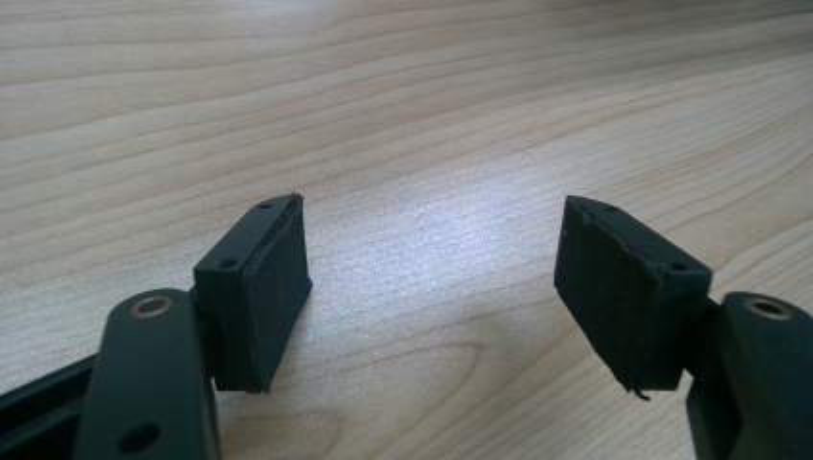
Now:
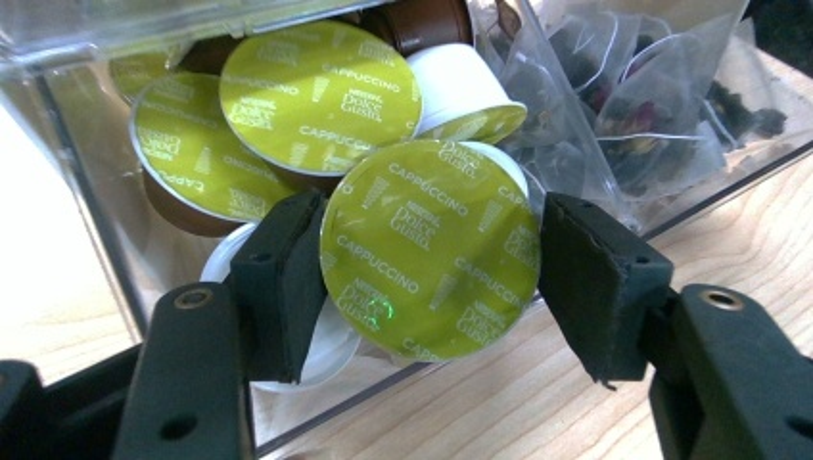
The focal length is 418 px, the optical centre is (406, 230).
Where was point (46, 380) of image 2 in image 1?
out of view
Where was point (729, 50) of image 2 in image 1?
out of view
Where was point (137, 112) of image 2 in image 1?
out of view
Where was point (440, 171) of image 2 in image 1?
out of view
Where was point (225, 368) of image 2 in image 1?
on the gripper
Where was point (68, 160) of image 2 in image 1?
out of view
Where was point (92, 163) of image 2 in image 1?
out of view
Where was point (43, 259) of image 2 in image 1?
out of view
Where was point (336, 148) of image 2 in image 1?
out of view
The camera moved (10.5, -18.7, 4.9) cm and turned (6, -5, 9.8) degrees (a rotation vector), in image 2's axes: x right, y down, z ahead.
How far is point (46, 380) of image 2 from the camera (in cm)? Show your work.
Same point in image 1: out of view, so can't triangulate
Estimated depth: about 16.3 cm
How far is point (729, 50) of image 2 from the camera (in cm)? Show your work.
Same point in image 1: out of view, so can't triangulate
Estimated depth: about 18.6 cm
